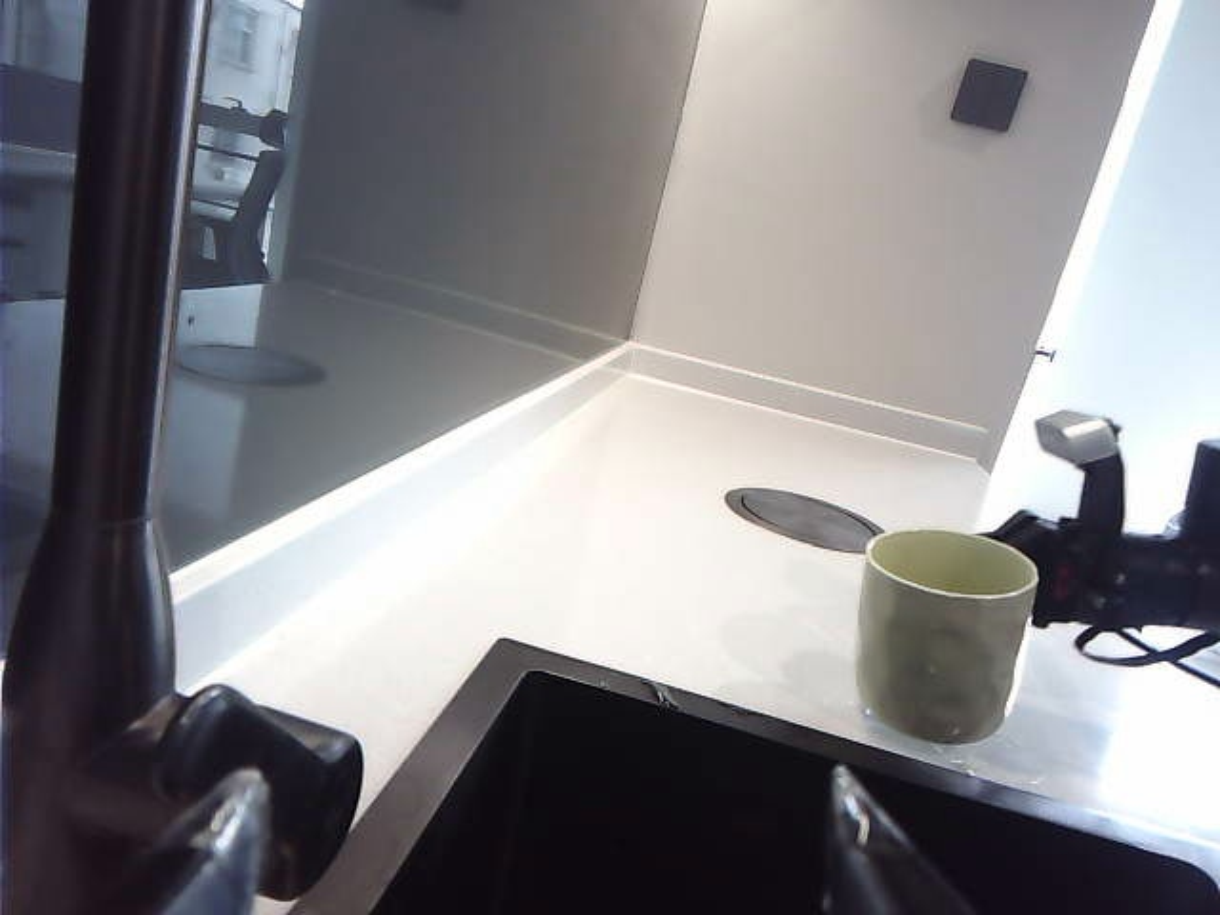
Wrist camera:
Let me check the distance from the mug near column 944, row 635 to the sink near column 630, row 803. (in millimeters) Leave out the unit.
188
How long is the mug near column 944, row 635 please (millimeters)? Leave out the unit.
122
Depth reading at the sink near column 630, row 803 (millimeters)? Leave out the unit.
465
